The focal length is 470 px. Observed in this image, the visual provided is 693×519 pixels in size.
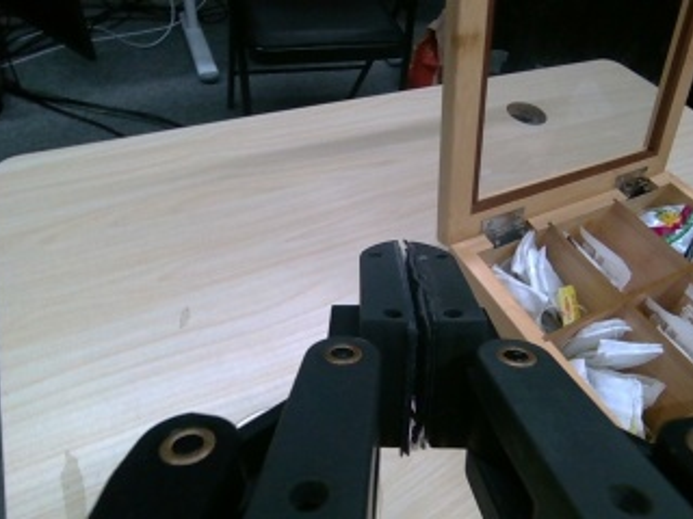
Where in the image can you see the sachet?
(403, 254)

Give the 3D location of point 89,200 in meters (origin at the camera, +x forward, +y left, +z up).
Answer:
(0.401, 0.215, 0.050)

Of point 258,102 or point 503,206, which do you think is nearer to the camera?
point 503,206

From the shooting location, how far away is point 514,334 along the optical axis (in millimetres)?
267

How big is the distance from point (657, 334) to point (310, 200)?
284 mm

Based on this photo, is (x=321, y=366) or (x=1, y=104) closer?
(x=321, y=366)

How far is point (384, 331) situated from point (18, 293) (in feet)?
1.140

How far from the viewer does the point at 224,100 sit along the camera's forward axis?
169.7 centimetres

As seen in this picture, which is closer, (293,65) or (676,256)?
(676,256)

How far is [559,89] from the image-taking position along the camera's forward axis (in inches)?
12.27

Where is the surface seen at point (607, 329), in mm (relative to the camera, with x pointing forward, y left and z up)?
(277, -158, -43)

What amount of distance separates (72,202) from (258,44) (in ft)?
2.823

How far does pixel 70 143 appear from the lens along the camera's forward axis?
1.457 meters

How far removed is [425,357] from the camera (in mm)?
83

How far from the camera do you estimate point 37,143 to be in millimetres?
1443

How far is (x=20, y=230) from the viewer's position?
0.375 m

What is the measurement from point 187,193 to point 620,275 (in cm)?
35.5

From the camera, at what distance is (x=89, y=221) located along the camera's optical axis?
0.386 metres
